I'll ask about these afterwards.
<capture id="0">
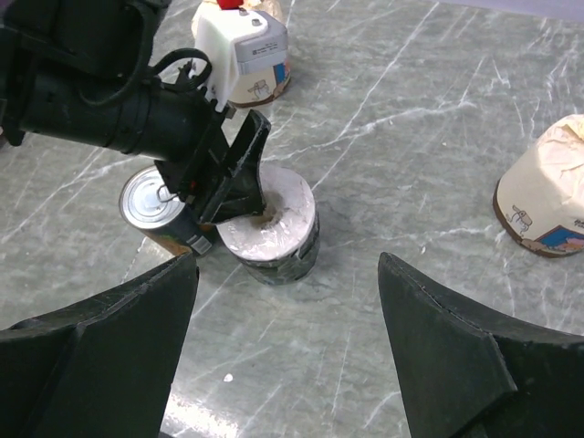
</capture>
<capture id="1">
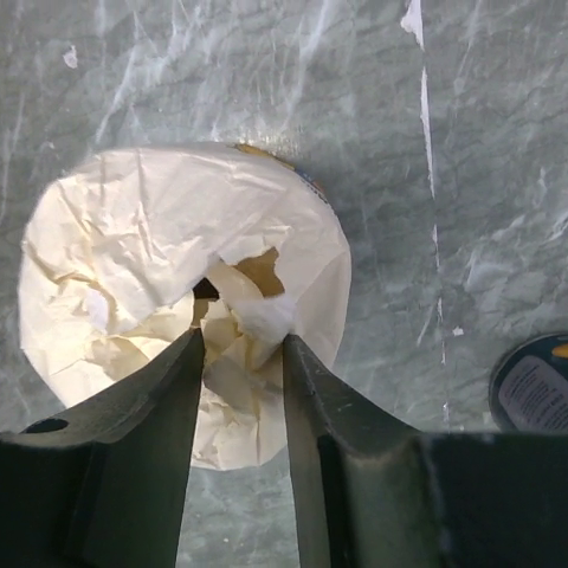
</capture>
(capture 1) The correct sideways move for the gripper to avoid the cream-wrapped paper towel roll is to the right.
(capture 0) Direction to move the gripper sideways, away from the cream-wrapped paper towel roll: left.
